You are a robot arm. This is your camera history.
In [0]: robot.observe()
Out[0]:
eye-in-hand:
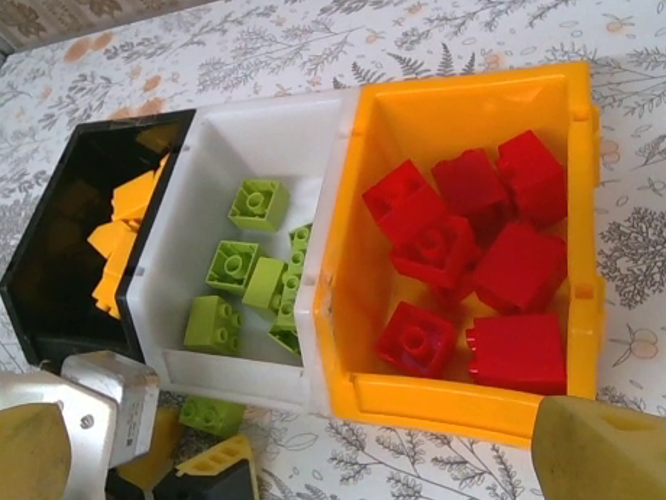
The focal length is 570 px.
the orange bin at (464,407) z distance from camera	0.266 m.
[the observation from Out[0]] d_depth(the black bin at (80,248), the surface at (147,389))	0.167 m.
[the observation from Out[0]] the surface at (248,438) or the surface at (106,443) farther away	The surface at (248,438).
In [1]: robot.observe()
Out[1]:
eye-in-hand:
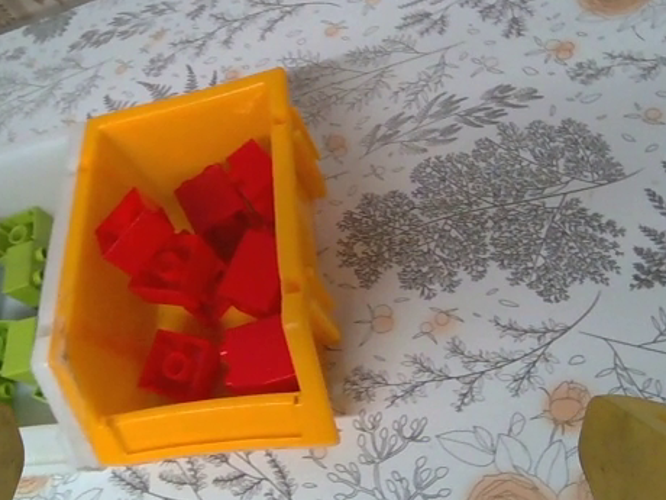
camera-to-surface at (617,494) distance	0.091 m.
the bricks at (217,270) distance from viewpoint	0.297 m.
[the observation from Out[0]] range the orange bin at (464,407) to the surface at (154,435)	0.183 m.
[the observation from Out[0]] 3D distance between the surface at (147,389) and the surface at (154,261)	0.094 m.
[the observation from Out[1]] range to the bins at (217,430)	0.260 m.
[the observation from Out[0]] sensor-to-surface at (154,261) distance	0.331 m.
